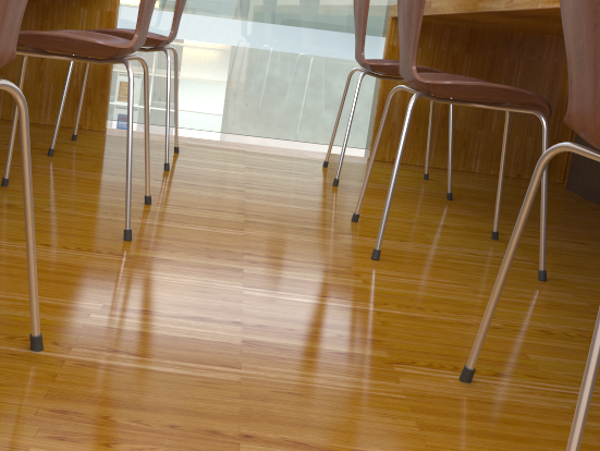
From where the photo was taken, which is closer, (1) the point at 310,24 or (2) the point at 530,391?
(2) the point at 530,391

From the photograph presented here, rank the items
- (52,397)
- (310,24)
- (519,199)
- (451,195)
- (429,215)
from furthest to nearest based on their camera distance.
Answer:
(310,24) > (519,199) > (451,195) > (429,215) > (52,397)

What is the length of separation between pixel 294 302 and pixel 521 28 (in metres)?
1.90

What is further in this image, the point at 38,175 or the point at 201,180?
the point at 201,180

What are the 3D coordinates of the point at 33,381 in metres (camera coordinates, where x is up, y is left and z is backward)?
(-0.19, 0.33, -1.18)

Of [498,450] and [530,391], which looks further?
[530,391]

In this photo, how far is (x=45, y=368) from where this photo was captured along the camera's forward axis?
1.23 metres

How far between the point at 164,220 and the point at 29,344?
0.93 m

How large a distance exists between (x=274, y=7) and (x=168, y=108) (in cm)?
99

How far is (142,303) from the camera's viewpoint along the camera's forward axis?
61.5 inches

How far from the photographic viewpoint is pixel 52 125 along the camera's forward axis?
359cm

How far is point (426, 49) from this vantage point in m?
3.76

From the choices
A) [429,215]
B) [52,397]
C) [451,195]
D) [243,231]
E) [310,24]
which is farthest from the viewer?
[310,24]

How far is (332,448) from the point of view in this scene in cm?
113

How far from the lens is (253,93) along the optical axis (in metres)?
3.78

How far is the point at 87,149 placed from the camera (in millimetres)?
3118

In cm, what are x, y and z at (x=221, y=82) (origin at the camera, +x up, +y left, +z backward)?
(56, 31, -375)

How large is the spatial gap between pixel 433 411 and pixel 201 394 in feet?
1.01

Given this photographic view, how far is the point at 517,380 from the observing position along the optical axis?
147 centimetres

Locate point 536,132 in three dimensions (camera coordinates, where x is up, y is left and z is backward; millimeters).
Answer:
(363, -911, -3852)

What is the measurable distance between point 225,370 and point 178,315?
0.23 metres

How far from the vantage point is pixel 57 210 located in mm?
2151

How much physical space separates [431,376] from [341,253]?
0.73 metres
